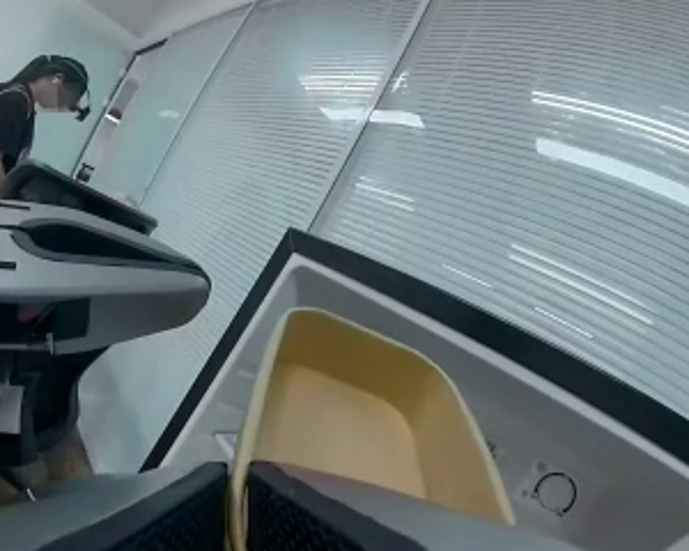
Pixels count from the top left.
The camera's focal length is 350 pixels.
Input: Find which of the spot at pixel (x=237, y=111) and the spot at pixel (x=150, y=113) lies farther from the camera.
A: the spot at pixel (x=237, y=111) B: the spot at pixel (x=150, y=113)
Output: B
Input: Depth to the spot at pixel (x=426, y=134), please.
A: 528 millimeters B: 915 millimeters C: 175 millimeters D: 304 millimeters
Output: B
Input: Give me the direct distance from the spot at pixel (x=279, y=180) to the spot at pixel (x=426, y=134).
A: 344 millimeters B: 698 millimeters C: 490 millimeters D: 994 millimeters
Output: C
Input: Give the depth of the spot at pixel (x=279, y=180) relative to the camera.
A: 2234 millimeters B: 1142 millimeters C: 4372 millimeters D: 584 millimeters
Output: B
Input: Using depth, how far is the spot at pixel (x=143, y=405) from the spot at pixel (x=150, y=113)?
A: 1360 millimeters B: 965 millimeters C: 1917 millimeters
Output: C
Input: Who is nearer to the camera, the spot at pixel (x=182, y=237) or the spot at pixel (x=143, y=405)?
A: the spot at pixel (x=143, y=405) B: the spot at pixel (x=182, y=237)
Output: A
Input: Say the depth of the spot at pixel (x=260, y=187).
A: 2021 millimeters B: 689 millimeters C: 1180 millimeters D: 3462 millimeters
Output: C
